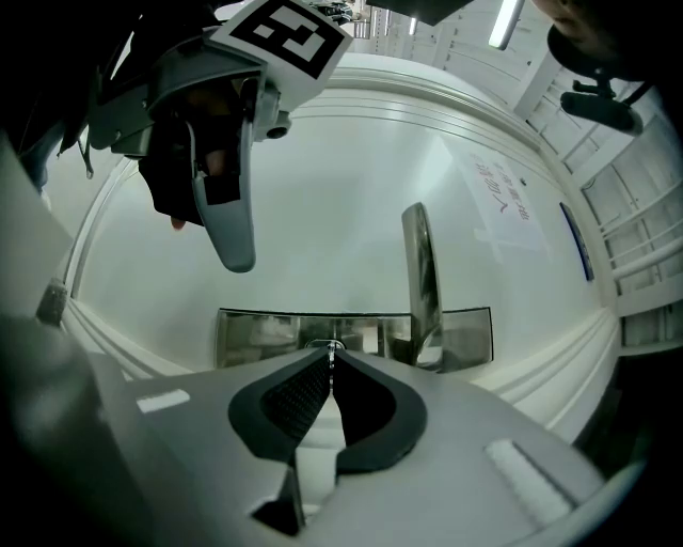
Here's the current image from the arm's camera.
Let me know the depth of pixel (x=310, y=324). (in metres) Roughly 0.163 m
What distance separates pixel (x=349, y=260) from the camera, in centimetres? Roughly 19.0 cm
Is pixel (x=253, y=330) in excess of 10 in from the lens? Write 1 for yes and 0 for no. 0
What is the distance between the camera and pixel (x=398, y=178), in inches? Roughly 9.1 in
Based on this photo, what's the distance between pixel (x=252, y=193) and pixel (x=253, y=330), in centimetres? Roughly 20.2 cm
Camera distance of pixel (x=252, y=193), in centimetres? Roughly 22.3 cm
